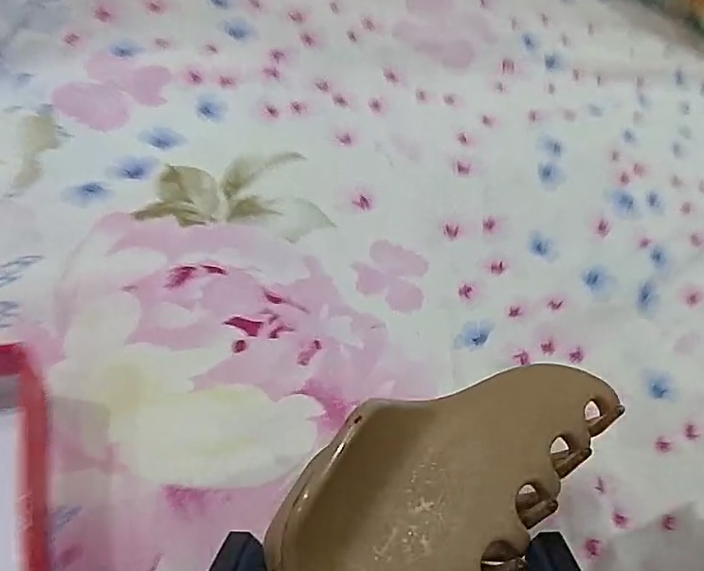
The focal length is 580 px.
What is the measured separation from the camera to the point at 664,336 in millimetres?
225

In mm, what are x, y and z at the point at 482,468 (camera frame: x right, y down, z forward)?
(26, 35, 109)

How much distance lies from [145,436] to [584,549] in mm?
146

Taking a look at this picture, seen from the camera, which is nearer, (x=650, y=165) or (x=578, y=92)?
(x=650, y=165)

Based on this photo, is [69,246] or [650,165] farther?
[650,165]

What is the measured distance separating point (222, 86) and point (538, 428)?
22.0 centimetres

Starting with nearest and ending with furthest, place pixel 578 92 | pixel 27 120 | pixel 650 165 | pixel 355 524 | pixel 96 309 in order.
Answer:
pixel 355 524
pixel 96 309
pixel 27 120
pixel 650 165
pixel 578 92

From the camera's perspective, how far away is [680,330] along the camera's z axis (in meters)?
0.228

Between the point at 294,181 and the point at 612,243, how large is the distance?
0.481 ft

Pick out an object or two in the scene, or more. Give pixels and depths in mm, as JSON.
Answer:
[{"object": "red-rimmed box", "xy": [27, 455], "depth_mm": 129}]

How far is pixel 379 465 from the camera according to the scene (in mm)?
105

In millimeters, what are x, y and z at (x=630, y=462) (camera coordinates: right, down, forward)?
(102, 62, 190)

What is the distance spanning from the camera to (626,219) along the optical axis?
10.39 inches

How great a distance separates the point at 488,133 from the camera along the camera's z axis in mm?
289

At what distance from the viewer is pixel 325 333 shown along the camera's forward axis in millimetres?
207

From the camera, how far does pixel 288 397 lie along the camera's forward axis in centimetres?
18.7

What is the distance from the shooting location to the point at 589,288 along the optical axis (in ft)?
0.780

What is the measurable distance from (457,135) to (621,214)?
9.0cm
